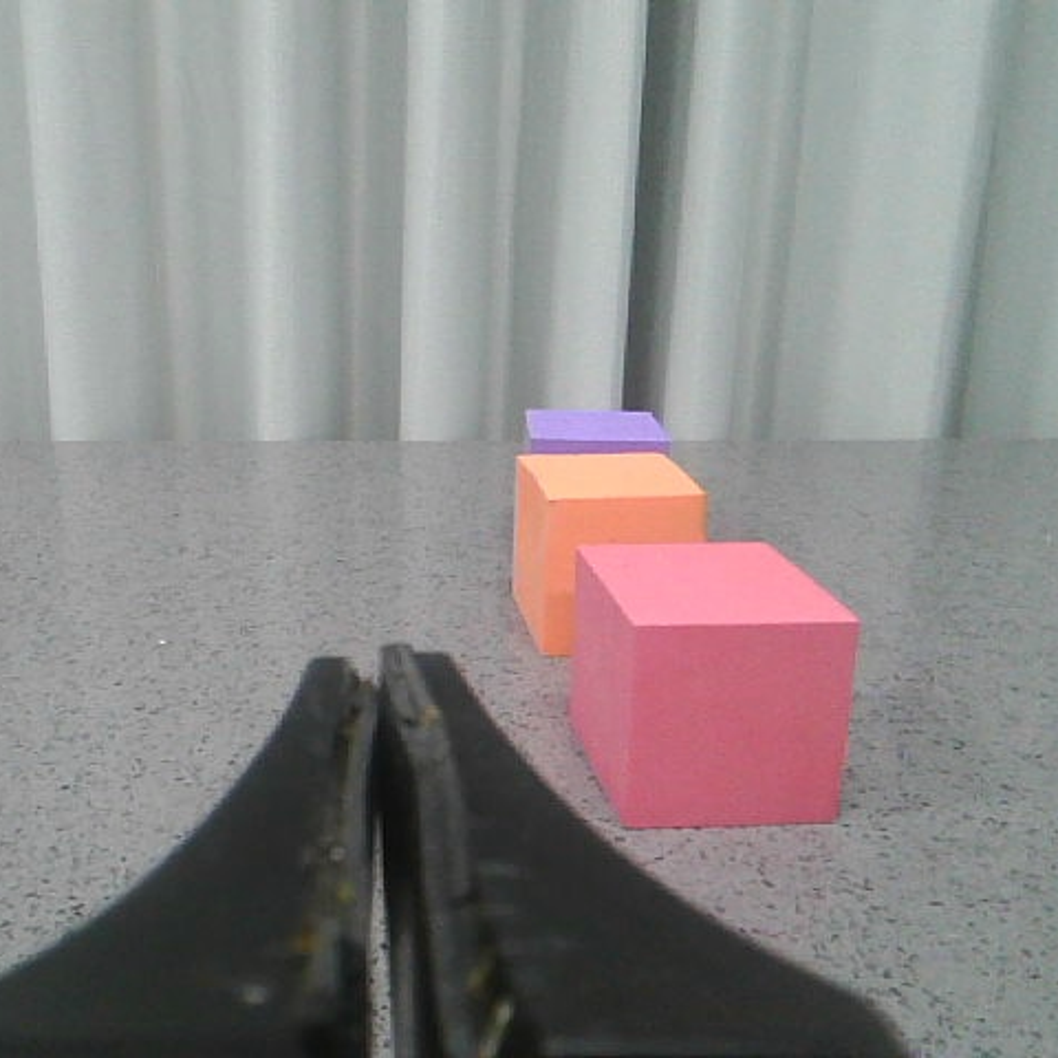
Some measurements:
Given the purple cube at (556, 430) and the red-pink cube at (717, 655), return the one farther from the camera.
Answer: the purple cube
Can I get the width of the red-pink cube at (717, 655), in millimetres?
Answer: 82 mm
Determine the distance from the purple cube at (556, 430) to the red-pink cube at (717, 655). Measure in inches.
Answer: 8.5 in
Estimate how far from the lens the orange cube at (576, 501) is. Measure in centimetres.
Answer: 38.5 cm
